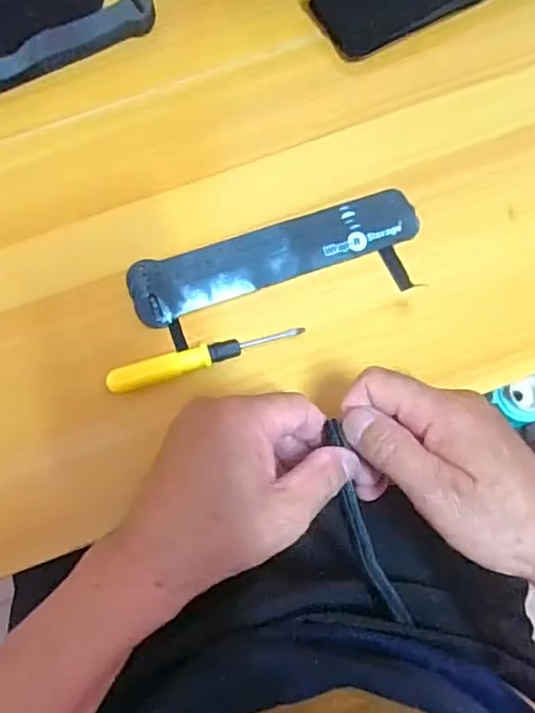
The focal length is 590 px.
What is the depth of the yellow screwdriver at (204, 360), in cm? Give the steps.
Opposite edges: (105, 385), (302, 327)
Real size across the line of sight ~ 13.3 cm
Size in the image = sqrt((302 - 105)**2 + (385 - 327)**2) = 205 px
Depth = focal length * real size / size in the image = 590 * 13.3 / 205 = 38.3 cm
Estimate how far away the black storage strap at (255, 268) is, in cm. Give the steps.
Opposite edges: (134, 309), (420, 226)
Real size across the line of sight ~ 20.5 cm
Size in the image = sqrt((420 - 134)**2 + (309 - 226)**2) = 298 px
Depth = focal length * real size / size in the image = 590 * 20.5 / 298 = 40.6 cm
